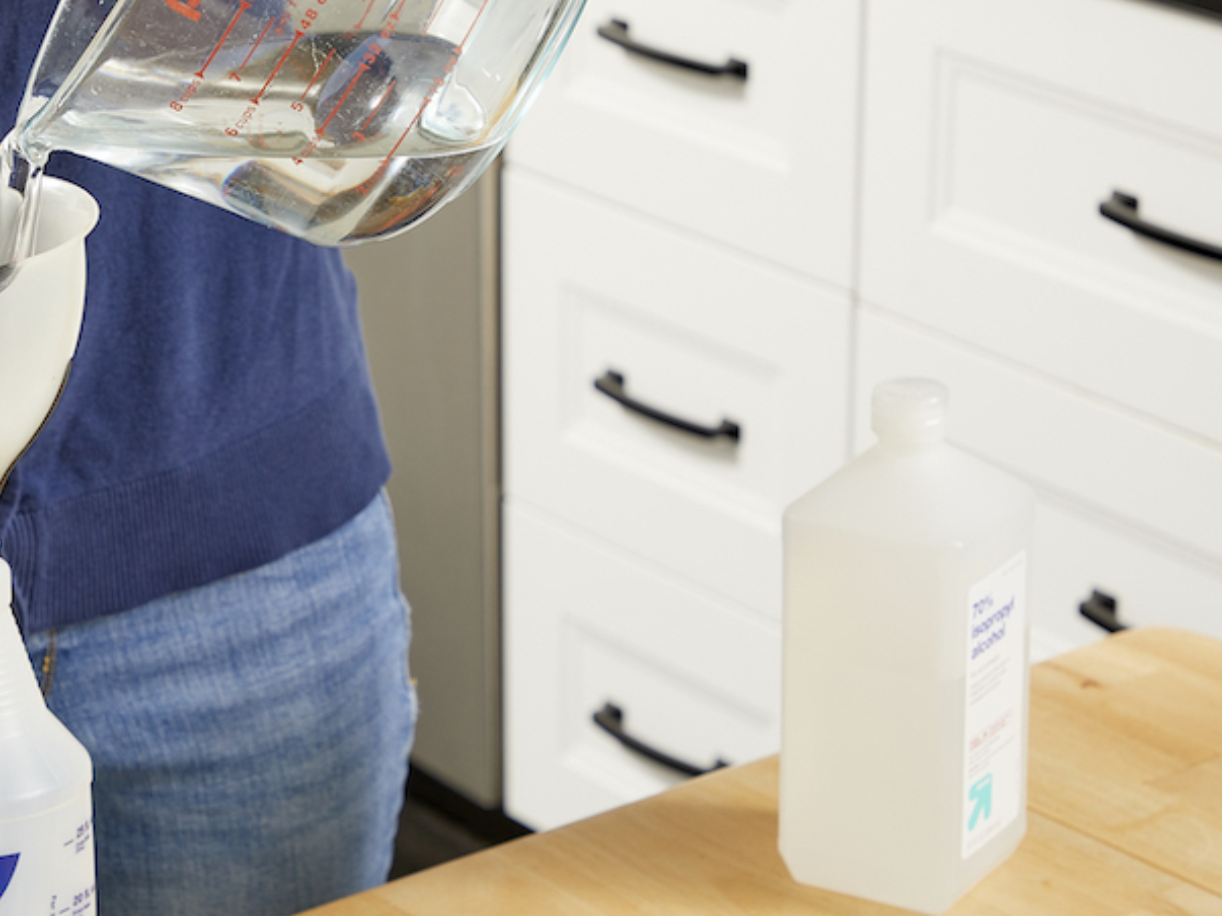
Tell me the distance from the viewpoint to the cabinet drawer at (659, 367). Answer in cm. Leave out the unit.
291.2
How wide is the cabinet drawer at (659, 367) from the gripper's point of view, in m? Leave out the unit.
0.333
